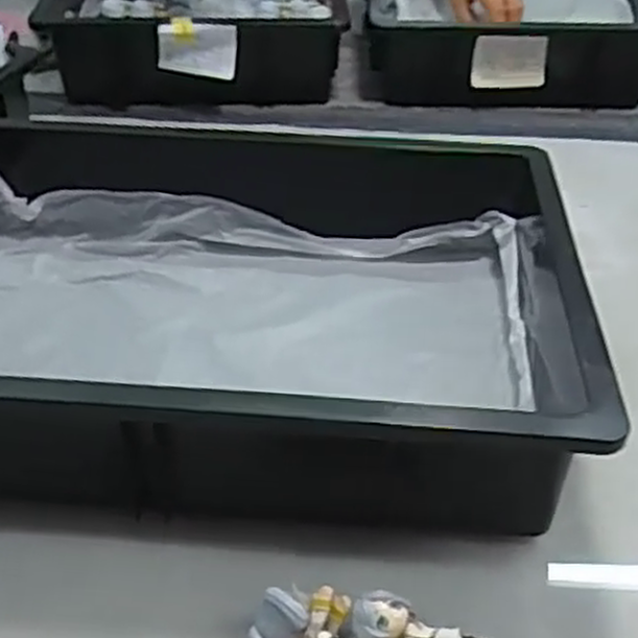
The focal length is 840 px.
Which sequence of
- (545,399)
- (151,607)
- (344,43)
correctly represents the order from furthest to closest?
(344,43) > (545,399) > (151,607)

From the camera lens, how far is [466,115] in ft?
2.88

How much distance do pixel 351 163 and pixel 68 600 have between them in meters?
0.50

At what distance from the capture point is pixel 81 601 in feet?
1.33

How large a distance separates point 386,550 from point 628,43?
64.8cm

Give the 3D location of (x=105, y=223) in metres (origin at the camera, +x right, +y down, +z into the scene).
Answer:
(-0.163, -0.073, 0.649)

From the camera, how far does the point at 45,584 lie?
41.2 centimetres

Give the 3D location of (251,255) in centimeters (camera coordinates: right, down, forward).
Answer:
(-5.2, -4.8, 64.3)

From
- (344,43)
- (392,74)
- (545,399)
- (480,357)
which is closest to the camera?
(545,399)

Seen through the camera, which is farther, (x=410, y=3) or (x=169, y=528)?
(x=410, y=3)

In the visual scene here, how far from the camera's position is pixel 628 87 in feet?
2.90

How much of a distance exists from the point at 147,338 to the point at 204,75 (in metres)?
0.39

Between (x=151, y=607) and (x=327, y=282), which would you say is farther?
(x=327, y=282)

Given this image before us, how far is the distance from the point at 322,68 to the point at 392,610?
2.133ft

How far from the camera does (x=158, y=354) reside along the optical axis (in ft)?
1.78

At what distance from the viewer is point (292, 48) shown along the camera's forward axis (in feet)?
2.84

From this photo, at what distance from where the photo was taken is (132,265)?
628 mm

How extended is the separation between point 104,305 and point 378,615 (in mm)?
317

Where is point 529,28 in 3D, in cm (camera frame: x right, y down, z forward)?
(20.8, -28.5, 83.2)

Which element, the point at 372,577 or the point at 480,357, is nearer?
the point at 372,577

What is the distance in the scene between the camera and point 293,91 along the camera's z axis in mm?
883

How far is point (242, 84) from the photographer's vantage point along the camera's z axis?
0.87 m

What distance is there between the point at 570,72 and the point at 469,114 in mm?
109
